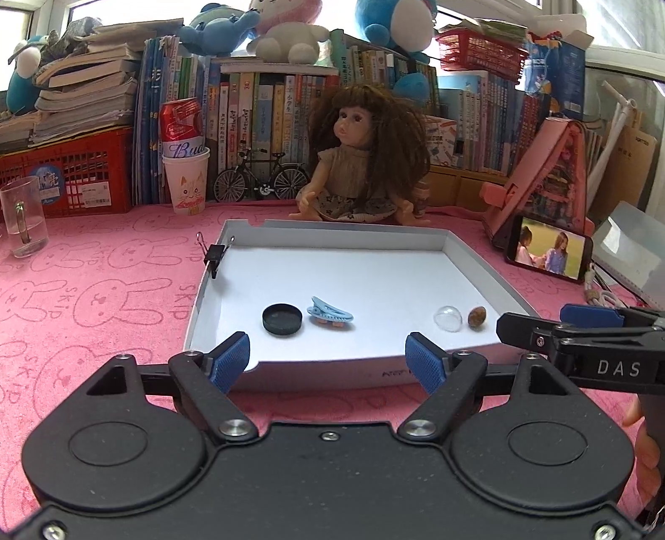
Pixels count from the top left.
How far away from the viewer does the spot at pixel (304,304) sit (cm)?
29.3

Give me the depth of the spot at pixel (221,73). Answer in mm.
433

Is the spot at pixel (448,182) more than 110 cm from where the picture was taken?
No

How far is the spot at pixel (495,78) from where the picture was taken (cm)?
53.4

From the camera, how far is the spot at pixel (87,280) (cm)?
27.3

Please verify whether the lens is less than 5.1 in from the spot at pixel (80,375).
No

